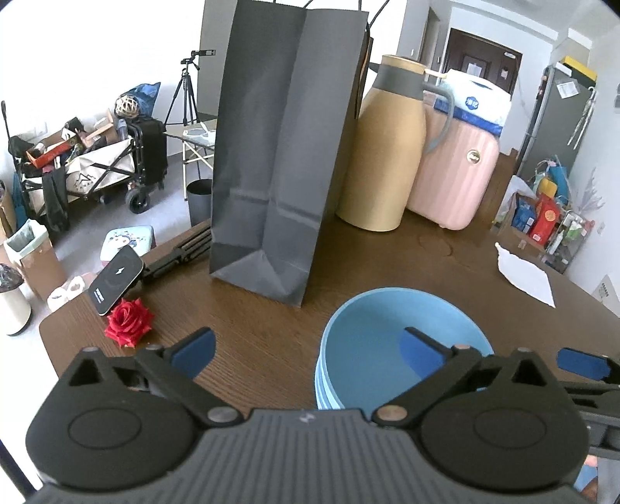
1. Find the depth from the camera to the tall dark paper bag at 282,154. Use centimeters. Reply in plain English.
Measured from the camera, the tall dark paper bag at 282,154 is 26.3 centimeters away.
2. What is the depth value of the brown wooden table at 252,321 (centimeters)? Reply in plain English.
From the lens, the brown wooden table at 252,321 is about 33.6 centimeters away.
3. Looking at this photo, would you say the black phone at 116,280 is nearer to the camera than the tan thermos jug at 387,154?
yes
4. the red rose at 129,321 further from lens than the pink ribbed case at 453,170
no
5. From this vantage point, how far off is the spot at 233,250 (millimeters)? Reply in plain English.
The spot at 233,250 lies at roughly 340 millimeters from the camera.
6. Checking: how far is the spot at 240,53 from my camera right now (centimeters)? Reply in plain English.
The camera sees the spot at 240,53 at a depth of 20.5 centimeters.
